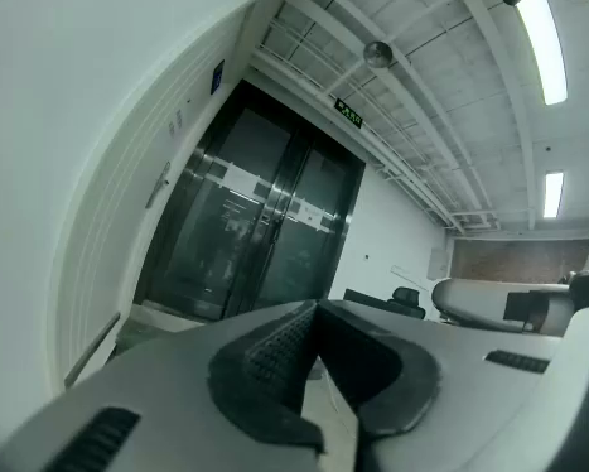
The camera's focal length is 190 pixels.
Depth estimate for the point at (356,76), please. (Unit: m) Around 1.359 m.
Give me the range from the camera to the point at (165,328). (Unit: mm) The camera is 1478 mm from the point at (165,328).
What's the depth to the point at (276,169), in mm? Estimated at 1993 mm.
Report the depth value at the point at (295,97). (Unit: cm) The depth is 187.7 cm.
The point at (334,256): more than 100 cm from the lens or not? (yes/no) yes
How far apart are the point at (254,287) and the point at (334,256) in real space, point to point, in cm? Around 99.5 cm, point to point.
